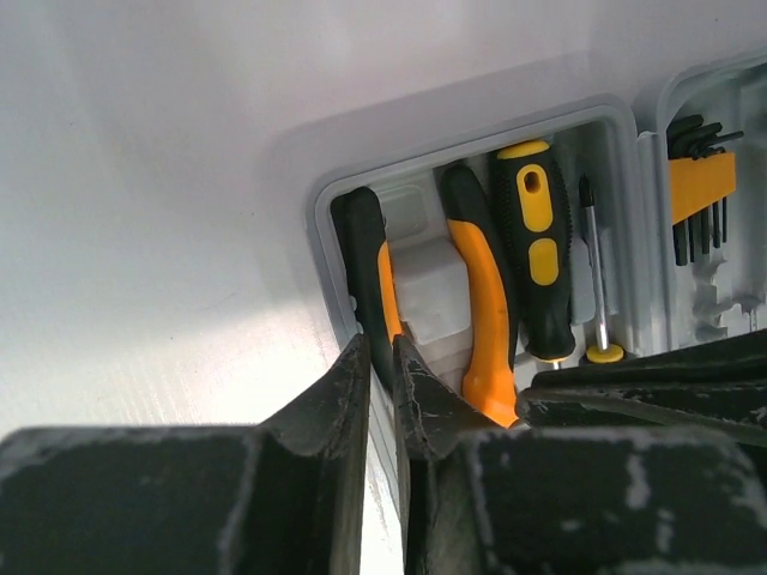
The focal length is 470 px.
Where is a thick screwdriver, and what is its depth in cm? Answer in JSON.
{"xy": [531, 206], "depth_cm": 15.9}
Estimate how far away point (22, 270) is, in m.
0.152
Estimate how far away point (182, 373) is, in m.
0.174
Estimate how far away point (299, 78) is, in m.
0.155
